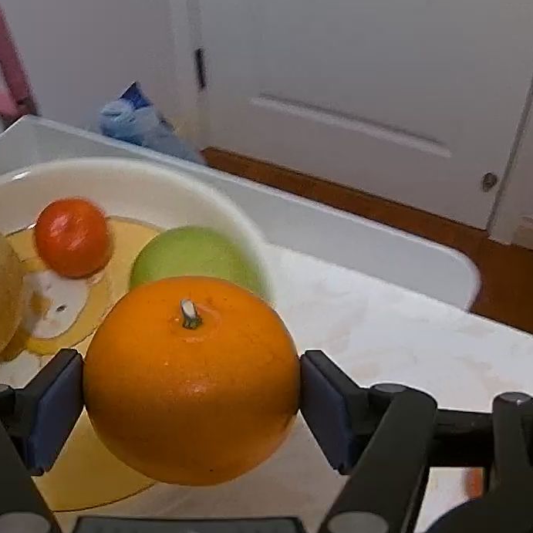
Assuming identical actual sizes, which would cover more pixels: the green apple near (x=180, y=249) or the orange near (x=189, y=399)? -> the orange
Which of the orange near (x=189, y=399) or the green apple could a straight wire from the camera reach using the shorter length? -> the orange
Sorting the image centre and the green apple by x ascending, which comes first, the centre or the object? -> the object
